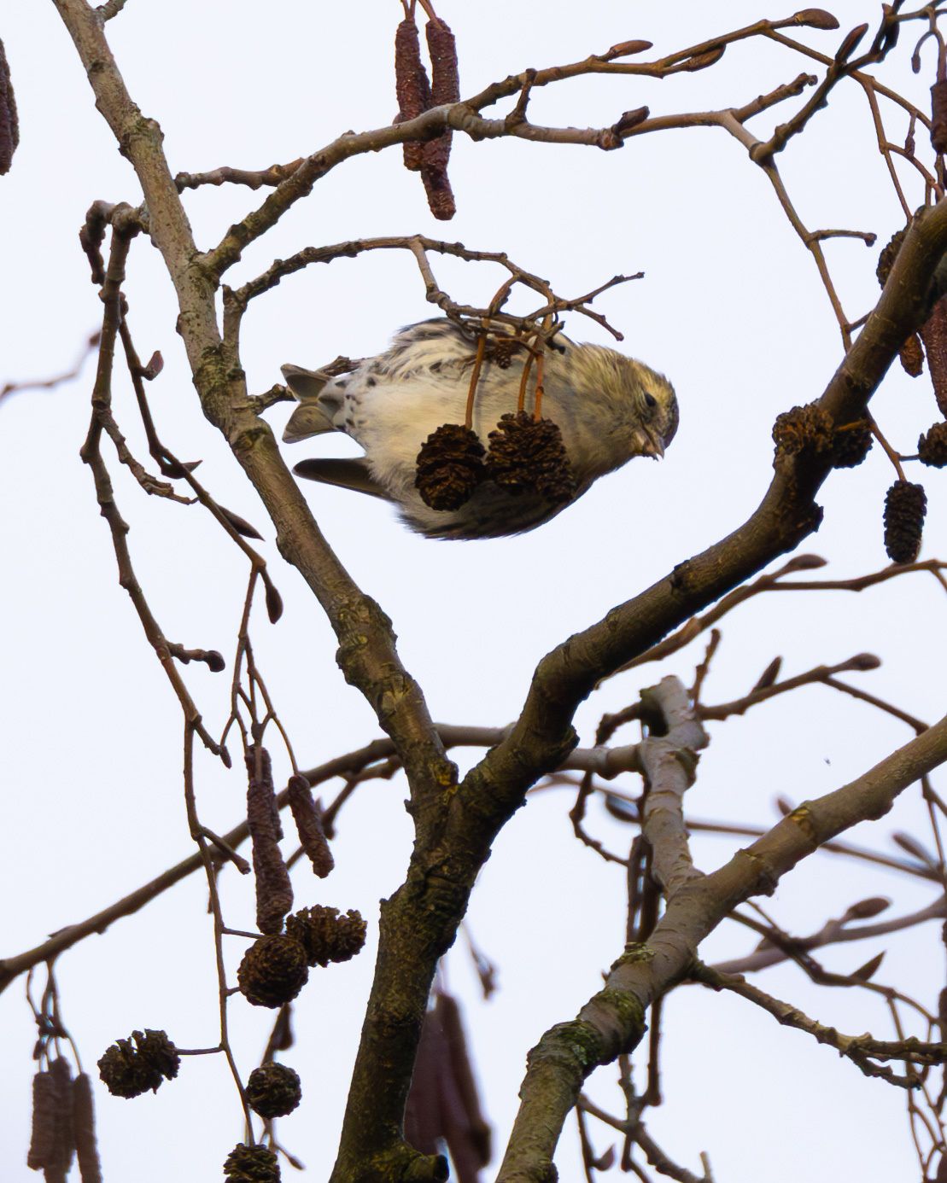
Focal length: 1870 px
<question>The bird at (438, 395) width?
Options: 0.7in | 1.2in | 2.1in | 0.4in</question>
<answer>2.1in</answer>
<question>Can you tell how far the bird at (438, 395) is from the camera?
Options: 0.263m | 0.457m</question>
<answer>0.457m</answer>
